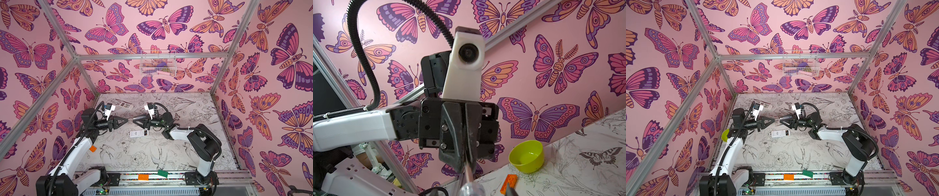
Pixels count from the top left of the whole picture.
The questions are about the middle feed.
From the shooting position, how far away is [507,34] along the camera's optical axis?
0.528m

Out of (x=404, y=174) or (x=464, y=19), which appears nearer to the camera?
(x=464, y=19)

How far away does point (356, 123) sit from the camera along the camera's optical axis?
0.943ft

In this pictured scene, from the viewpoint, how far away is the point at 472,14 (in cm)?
55.9

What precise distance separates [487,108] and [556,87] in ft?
1.514

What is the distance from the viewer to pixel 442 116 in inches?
6.94

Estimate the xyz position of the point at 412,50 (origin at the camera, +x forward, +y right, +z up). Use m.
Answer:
(0.607, -0.212, 0.165)

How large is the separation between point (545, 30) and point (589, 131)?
0.336 metres

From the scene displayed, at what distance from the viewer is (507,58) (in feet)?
1.864

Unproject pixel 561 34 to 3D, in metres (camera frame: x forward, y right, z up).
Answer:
(0.536, 0.307, 0.196)

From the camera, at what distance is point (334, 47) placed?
641mm

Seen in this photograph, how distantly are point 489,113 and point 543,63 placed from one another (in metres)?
0.440

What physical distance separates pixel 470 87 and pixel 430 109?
0.055 m

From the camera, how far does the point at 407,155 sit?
0.691m

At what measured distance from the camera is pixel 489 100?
60.3 centimetres

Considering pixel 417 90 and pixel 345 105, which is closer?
pixel 417 90

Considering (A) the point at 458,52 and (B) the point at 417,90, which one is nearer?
(A) the point at 458,52

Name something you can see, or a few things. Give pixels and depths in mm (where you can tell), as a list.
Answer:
- orange brick (510, 180)
- lime bowl (527, 156): 516 mm
